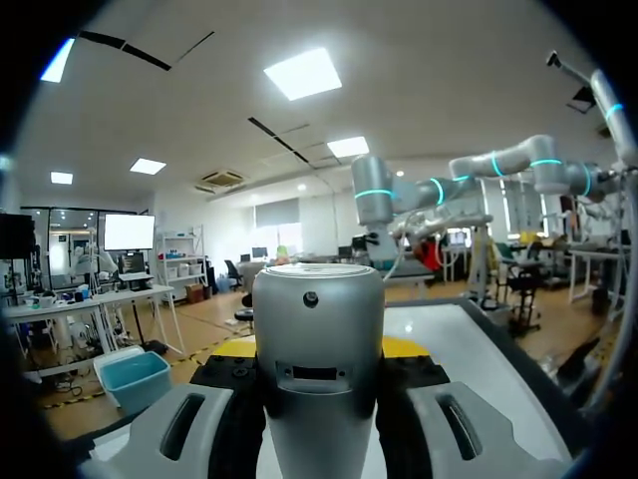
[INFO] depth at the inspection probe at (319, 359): 0.07 m
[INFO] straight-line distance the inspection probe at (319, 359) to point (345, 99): 2.57 m
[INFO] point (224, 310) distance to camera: 3.34 m
